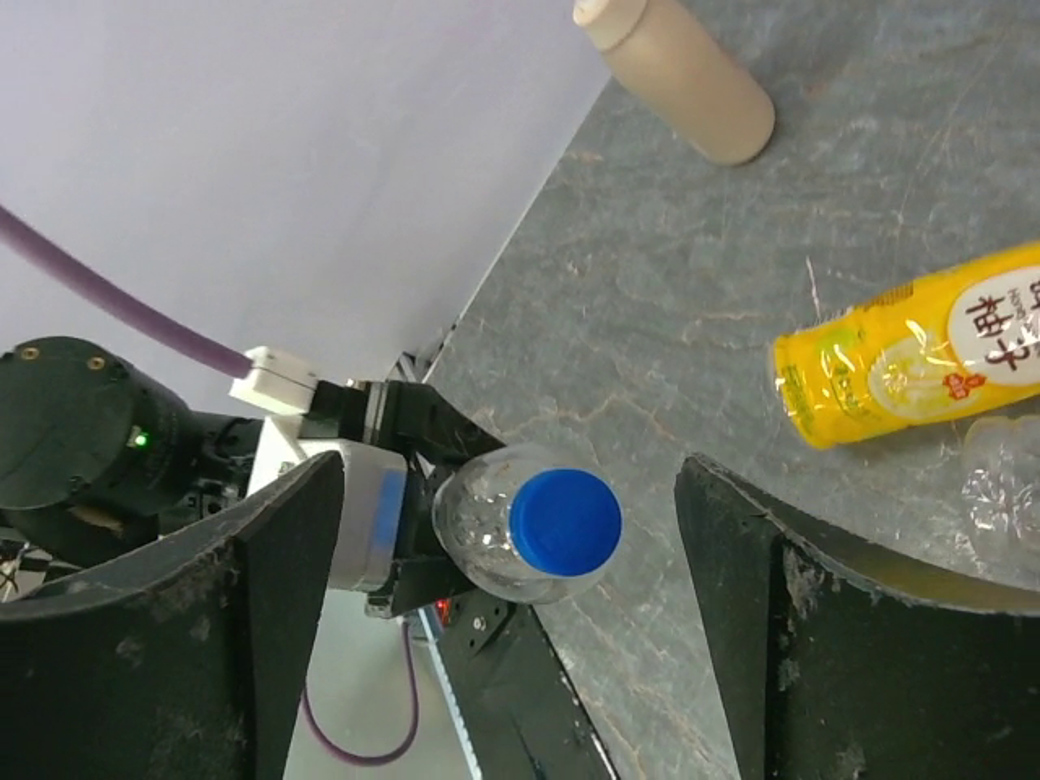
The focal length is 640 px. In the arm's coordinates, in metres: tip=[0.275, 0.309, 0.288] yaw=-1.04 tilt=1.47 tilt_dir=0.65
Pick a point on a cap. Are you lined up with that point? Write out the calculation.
Cap: pixel (564, 512)
Spot straight below the gripper: (623, 507)
Gap right in the image ≈ -0.012 m
Gap up in the image ≈ -0.001 m
Image right, in the arm's axes = (cos(yaw), sin(yaw)) = (cos(-1.04), sin(-1.04)) = (0.506, -0.862)
Image up, in the arm's axes = (-sin(yaw), cos(yaw)) = (0.862, 0.506)
Move = gap right × image right + gap up × image up = -0.012 × (0.506, -0.862) + (-0.001) × (0.862, 0.506) = (-0.007, 0.010) m
New position = tip + move = (0.275, 0.309) + (-0.007, 0.010) = (0.268, 0.319) m
Distance to move = √((-0.007)² + 0.010²) = 0.012 m
Lined up (within 0.02 m)? 0.012 < 0.02, so yes
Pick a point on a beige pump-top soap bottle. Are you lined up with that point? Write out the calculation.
Beige pump-top soap bottle: pixel (662, 56)
Spot straight below the gripper: (623, 507)
Gap right in the image ≈ -0.011 m, after correcting for the viewing angle (in raw pixels, the point is right of the landing spot)
Gap up in the image ≈ 0.333 m
Image right, in the arm's axes = (cos(yaw), sin(yaw)) = (cos(-1.04), sin(-1.04)) = (0.506, -0.862)
Image up, in the arm's axes = (-sin(yaw), cos(yaw)) = (0.862, 0.506)
Move = gap right × image right + gap up × image up = -0.011 × (0.506, -0.862) + 0.333 × (0.862, 0.506) = (0.281, 0.178) m
New position = tip + move = (0.275, 0.309) + (0.281, 0.178) = (0.556, 0.487) m
Distance to move = √(0.281² + 0.178²) = 0.333 m
Lined up (within 0.02 m)? 0.333 ≥ 0.02, so no
